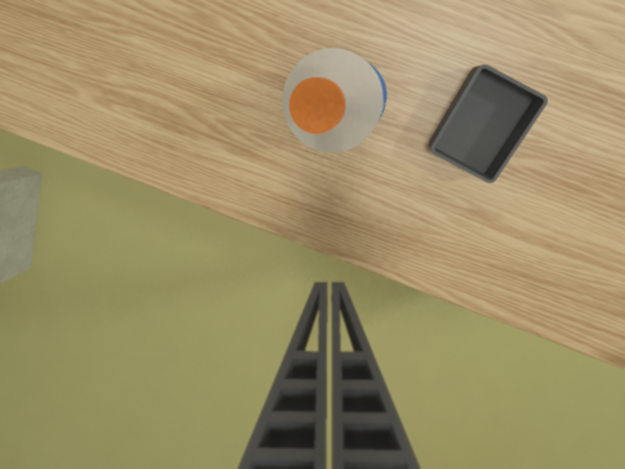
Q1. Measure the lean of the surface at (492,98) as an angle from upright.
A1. approximately 90°

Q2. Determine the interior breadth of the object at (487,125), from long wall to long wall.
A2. approximately 0.057m

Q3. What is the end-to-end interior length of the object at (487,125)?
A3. approximately 0.076m

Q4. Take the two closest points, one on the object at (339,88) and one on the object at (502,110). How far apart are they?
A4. approximately 0.051m

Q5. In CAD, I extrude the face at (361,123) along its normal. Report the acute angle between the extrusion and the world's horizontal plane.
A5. approximately 27°

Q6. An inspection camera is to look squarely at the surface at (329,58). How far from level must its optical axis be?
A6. approximately 27°

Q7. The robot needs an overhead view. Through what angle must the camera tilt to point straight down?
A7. approximately 21°

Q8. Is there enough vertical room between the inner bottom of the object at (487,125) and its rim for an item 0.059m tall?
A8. no

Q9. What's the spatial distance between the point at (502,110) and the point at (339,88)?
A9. approximately 0.227m

